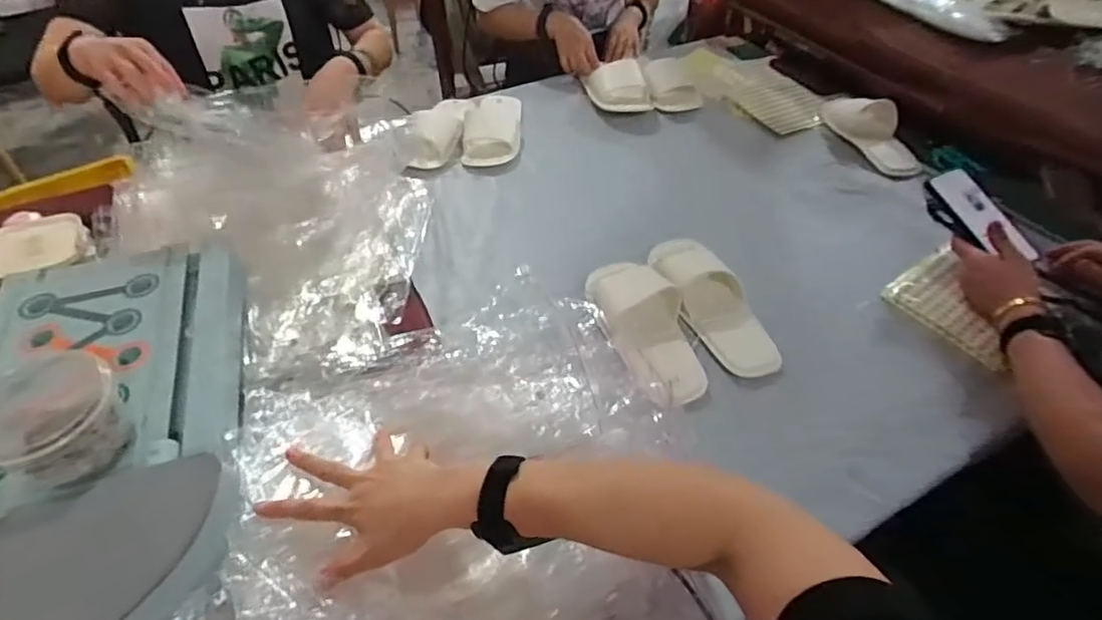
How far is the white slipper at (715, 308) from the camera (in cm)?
79.0
